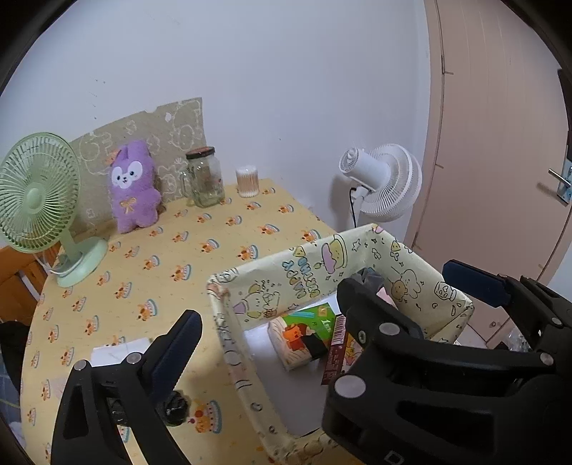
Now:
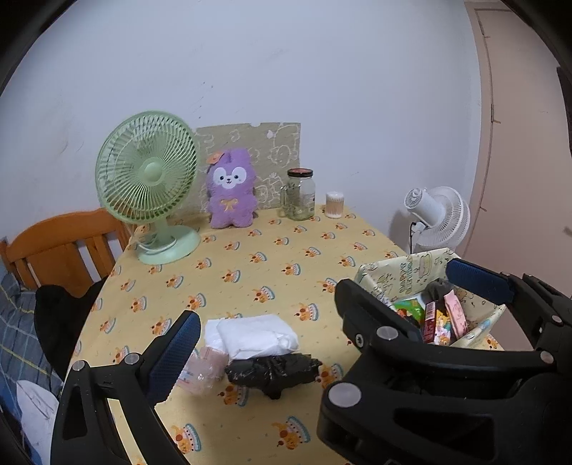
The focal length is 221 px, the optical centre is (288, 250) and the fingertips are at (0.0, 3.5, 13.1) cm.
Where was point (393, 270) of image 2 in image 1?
[271, 275]
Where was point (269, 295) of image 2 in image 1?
[152, 311]
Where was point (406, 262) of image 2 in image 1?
[293, 258]
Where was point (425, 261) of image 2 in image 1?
[332, 250]
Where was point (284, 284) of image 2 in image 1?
[169, 294]
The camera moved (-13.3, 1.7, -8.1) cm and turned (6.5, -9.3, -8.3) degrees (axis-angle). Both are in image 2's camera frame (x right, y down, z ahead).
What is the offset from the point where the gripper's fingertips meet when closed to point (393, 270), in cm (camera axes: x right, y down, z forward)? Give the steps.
In image 1: (271, 275)
Lens distortion: too large to triangulate
Depth ≈ 27.9 cm
Right of the camera ≈ 14.5 cm
Down from the camera ≈ 2.8 cm
Offset = (right, down, depth) − fingertips = (14.5, 2.8, 27.9) − (0.0, 3.5, 13.1) = (14.5, -0.7, 14.8) cm
If I closed now, would that point be between the fingertips? no
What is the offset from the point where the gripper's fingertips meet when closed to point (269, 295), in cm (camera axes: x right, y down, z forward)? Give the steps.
In image 1: (152, 311)
Lens distortion: too large to triangulate
Depth ≈ 36.5 cm
Right of the camera ≈ -3.1 cm
Down from the camera ≈ 7.6 cm
Offset = (right, down, depth) − fingertips = (-3.1, 7.6, 36.5) − (0.0, 3.5, 13.1) = (-3.1, 4.1, 23.4) cm
If I closed now, would that point be between the fingertips? no
